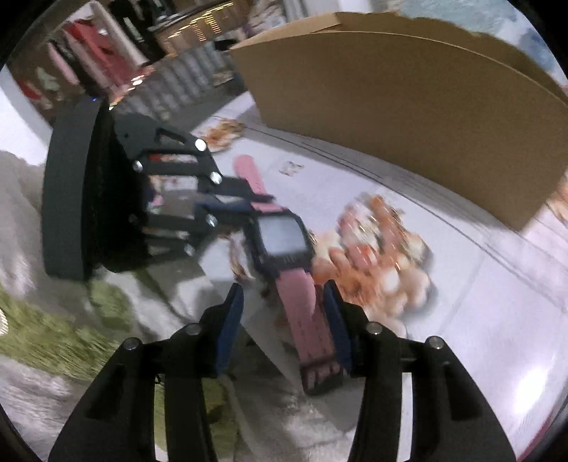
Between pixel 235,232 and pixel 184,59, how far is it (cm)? The segment joining pixel 184,59 and pixel 235,232 has a length of 254.0 centimeters.
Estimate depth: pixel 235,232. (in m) Seen from the camera, pixel 235,232 lies at a depth of 0.191 meters.
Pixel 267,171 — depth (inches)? The distance from the camera to pixel 267,171 is 8.7 inches.
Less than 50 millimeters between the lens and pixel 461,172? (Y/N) N
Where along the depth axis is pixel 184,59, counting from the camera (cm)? Looking through the camera, pixel 184,59 is about 158.5 centimeters away.
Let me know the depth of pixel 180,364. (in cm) The depth of pixel 180,364 is 5.7 centimeters.
